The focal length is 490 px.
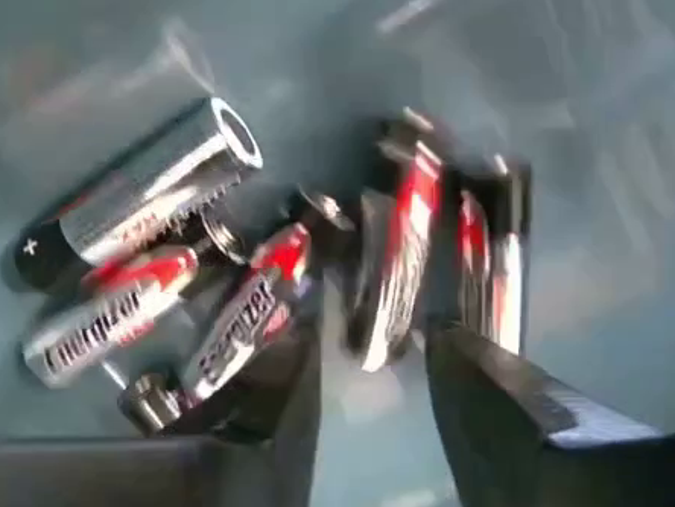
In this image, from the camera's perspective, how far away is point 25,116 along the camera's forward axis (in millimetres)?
93

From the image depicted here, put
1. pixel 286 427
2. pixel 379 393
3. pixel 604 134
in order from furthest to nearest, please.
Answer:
pixel 379 393, pixel 604 134, pixel 286 427

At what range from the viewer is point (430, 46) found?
0.315 ft

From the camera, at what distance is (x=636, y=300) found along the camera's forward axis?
139mm

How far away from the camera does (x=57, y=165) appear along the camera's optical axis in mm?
99

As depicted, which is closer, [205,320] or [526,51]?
[526,51]

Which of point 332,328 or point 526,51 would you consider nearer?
point 526,51

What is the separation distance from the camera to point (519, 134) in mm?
107

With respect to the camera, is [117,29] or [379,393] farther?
[379,393]

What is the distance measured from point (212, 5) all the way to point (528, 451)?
87 mm

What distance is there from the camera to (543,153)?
11.0cm

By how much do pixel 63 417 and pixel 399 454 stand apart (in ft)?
0.332

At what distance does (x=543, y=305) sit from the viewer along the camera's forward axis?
13.4cm

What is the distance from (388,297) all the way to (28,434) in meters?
0.111

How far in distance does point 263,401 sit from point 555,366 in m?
0.111

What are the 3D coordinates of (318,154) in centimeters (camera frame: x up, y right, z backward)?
(2.1, -0.4, -10.4)

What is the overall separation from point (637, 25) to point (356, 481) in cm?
14.8

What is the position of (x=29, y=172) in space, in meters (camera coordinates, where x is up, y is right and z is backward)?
(0.016, -0.063, -0.099)

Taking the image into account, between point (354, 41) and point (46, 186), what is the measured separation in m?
0.070

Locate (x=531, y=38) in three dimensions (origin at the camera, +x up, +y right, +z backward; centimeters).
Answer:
(4.3, 3.8, -9.7)

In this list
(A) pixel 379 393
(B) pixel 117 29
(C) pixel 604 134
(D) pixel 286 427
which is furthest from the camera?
(A) pixel 379 393

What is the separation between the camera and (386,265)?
0.358 feet

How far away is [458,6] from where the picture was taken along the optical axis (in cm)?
9.2
